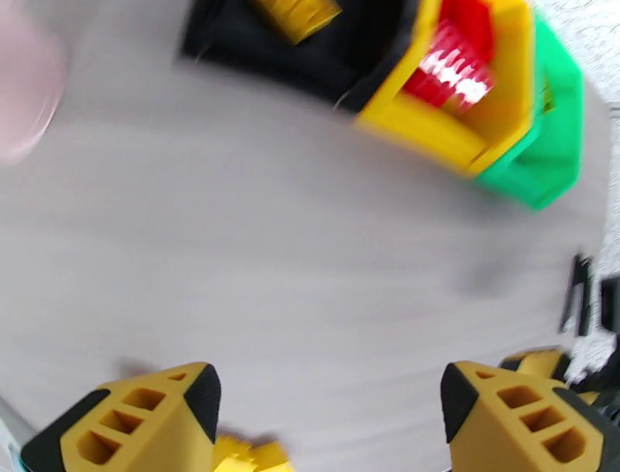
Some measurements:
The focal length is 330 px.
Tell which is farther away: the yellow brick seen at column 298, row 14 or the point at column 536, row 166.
The point at column 536, row 166.
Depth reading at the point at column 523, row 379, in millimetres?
68 mm.
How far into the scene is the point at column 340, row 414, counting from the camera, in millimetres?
273 mm.
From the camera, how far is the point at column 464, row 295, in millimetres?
309 mm.
